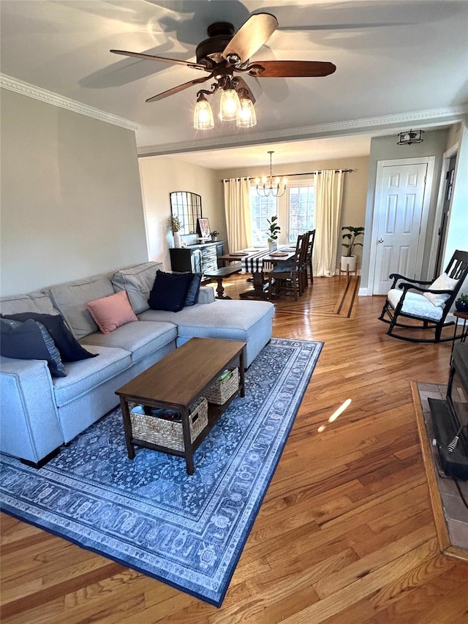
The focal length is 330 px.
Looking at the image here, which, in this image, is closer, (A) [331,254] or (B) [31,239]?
(B) [31,239]

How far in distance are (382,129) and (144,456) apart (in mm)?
4411

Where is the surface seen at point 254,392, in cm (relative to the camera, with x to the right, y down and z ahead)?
(17, 67, 272)

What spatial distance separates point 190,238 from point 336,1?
5.38 metres

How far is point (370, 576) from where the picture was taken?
134cm

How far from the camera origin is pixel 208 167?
7.59m

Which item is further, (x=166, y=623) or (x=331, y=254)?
(x=331, y=254)

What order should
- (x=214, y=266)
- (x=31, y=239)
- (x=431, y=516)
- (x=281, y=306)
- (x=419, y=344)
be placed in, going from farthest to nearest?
1. (x=214, y=266)
2. (x=281, y=306)
3. (x=419, y=344)
4. (x=31, y=239)
5. (x=431, y=516)

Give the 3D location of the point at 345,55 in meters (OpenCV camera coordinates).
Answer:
(0.80, -1.83, 2.34)

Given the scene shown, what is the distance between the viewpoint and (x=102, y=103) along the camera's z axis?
315 cm

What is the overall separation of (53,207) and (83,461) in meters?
2.21

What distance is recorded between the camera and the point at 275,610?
1.23 m

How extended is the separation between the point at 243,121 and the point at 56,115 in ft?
6.33

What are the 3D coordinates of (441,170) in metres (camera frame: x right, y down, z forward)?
(2.96, -2.03, 4.68)

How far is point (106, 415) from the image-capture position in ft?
8.21

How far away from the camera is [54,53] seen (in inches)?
85.9

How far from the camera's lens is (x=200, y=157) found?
622 centimetres

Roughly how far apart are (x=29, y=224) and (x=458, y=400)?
3451mm

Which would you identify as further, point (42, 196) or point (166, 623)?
point (42, 196)

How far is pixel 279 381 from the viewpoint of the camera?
2881 millimetres

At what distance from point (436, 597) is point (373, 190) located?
5.07 meters

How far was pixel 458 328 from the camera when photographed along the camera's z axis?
3.95 metres

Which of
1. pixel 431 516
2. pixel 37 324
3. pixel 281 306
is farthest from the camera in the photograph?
pixel 281 306
